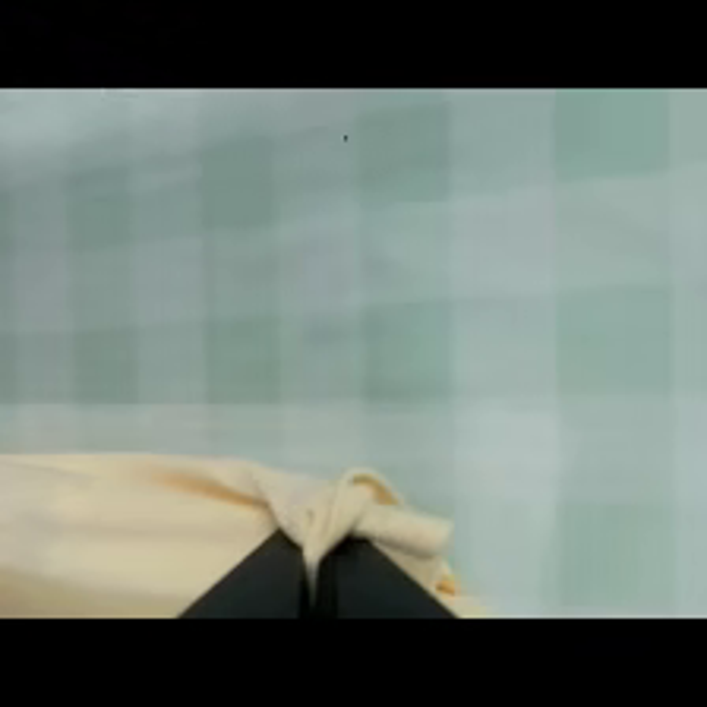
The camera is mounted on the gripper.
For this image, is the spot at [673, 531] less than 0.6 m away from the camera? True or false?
true

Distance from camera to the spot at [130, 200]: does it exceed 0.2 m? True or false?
true

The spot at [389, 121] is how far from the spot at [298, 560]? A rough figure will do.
0.22 m

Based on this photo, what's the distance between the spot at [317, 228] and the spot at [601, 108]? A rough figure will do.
0.12 m

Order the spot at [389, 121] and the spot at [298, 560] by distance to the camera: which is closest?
the spot at [298, 560]

